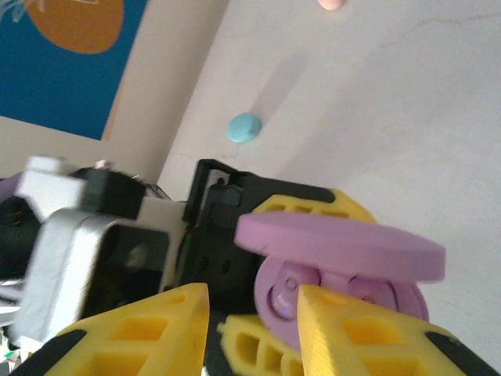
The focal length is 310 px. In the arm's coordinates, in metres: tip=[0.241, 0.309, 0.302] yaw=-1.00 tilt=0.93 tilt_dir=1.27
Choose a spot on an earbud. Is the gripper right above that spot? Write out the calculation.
Earbud: pixel (293, 274)
Spot straight below the gripper: (286, 292)
Offset right in the picture ≈ 0.003 m
Offset up in the picture ≈ 0.006 m
Picture right, in the arm's axes = (cos(yaw), sin(yaw)) = (cos(-1.00), sin(-1.00)) = (0.540, -0.841)
Picture up, in the arm's axes = (-sin(yaw), cos(yaw)) = (0.841, 0.540)
Move = offset right × picture right + offset up × picture up = 0.003 × (0.540, -0.841) + 0.006 × (0.841, 0.540) = (0.007, 0.001) m
New position = tip + move = (0.241, 0.309) + (0.007, 0.001) = (0.248, 0.310) m
Distance to move = √(0.007² + 0.001²) = 0.007 m
Lined up (within 0.02 m)? 0.007 < 0.02, so yes
